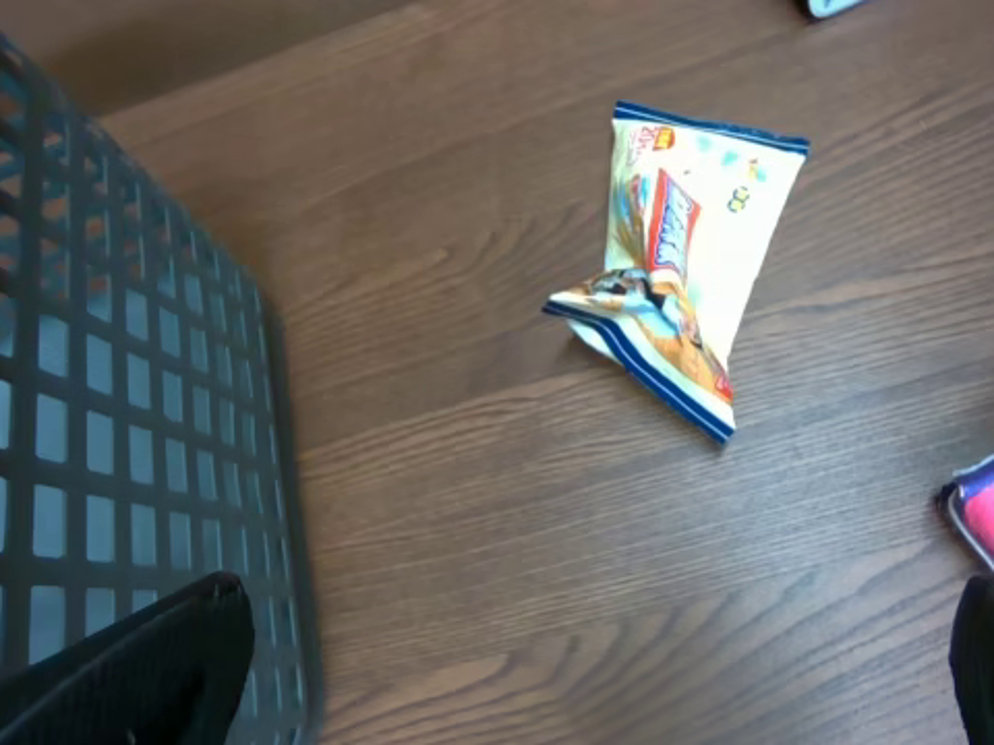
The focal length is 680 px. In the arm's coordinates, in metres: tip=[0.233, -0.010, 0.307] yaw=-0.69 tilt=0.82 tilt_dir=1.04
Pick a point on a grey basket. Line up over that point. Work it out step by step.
Grey basket: pixel (112, 477)
Where the gripper would land: (678, 616)
Offset right in the image ≈ -0.222 m
Offset up in the image ≈ 0.051 m
Image right, in the arm's axes = (cos(yaw), sin(yaw)) = (cos(-0.69), sin(-0.69)) = (0.771, -0.637)
Image up, in the arm's axes = (-sin(yaw), cos(yaw)) = (0.637, 0.771)
Move = offset right × image right + offset up × image up = -0.222 × (0.771, -0.637) + 0.051 × (0.637, 0.771) = (-0.139, 0.181) m
Target = tip + move = (0.233, -0.010) + (-0.139, 0.181) = (0.094, 0.171) m
Distance to move = √((-0.139)² + 0.181²) = 0.228 m
Lined up before moving (within 0.02 m)? 0.228 ≥ 0.02, so no
